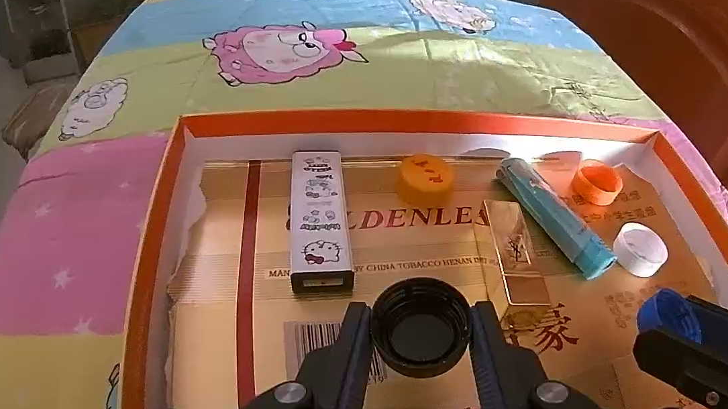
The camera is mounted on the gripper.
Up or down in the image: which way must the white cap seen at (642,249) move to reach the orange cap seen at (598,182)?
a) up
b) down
a

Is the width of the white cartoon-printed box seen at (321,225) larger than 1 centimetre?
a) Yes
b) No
a

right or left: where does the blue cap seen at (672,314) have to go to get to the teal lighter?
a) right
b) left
b

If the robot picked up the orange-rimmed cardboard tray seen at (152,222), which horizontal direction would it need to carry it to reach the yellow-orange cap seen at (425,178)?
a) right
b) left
a

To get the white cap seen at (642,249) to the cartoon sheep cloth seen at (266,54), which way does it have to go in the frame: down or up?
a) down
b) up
b

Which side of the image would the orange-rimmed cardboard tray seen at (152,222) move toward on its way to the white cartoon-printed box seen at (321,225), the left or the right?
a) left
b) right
b

